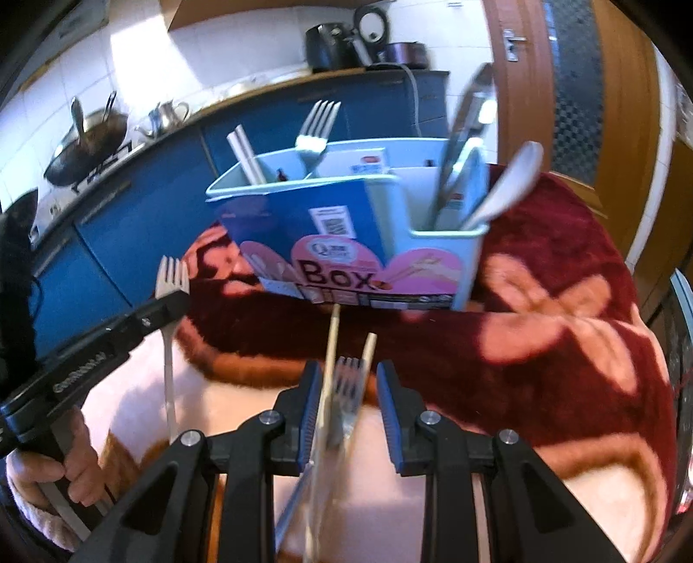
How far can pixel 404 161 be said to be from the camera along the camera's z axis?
165 mm

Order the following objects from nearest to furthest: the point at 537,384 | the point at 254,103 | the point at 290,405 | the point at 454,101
the point at 290,405 → the point at 537,384 → the point at 254,103 → the point at 454,101

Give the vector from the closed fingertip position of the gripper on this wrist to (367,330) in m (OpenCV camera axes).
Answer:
(0.013, -0.016, 0.059)

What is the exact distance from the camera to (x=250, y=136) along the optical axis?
22.49 inches

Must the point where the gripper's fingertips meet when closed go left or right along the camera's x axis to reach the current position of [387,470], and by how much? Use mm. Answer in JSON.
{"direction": "right", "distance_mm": 21}

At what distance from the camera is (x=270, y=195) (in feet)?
0.443

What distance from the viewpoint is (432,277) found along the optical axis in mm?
164

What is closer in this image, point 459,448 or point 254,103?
point 459,448

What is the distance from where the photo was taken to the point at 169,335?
14.9cm

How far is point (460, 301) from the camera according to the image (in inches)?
7.27

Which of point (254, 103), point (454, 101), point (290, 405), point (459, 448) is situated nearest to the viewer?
point (459, 448)

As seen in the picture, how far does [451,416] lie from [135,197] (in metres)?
0.696

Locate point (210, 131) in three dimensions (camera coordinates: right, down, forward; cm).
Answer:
(-33.6, -41.5, 49.0)

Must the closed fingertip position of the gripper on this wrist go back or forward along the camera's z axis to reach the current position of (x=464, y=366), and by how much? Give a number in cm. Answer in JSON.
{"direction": "forward", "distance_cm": 2.3}

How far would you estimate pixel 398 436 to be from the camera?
0.075 meters

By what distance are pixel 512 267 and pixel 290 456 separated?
0.230 metres

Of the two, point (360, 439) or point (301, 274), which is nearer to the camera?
point (360, 439)

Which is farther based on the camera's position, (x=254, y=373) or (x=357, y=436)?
(x=254, y=373)

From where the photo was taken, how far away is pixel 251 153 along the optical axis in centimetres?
19.0

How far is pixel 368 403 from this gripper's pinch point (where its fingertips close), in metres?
0.034

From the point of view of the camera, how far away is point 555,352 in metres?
0.138

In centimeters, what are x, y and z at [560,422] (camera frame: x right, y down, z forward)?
(12.8, 7.3, 10.8)

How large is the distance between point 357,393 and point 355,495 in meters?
0.061

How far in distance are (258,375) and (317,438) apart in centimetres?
6.7

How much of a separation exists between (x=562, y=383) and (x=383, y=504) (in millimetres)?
131

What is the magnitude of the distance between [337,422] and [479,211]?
0.491ft

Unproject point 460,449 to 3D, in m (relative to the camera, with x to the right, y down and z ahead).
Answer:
(0.033, 0.043, 0.063)
